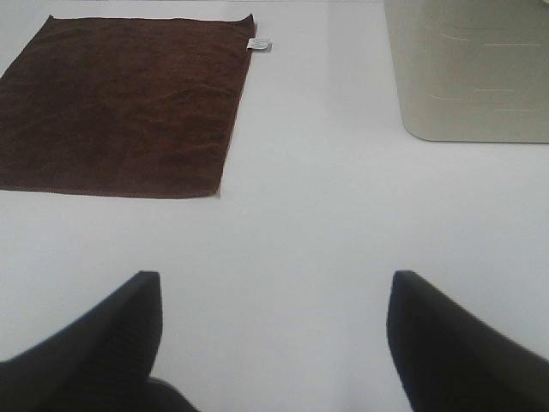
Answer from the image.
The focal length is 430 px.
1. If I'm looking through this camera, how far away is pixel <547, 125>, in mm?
432mm
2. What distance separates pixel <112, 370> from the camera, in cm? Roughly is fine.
9cm
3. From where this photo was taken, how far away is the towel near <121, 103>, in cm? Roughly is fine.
52cm
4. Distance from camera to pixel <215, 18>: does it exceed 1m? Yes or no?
No
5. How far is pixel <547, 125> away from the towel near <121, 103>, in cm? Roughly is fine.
47cm
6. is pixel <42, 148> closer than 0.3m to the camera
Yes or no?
No
